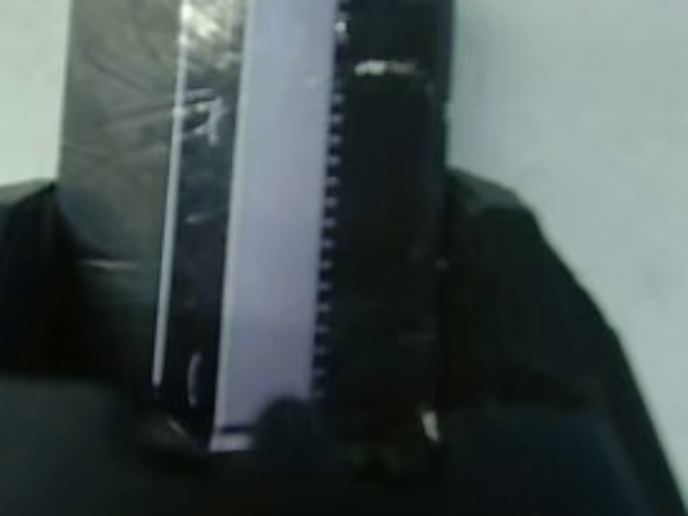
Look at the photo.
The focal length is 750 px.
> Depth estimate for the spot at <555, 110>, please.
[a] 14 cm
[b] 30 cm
a
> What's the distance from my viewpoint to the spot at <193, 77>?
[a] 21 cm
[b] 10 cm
b
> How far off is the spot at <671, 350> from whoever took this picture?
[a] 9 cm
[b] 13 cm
b
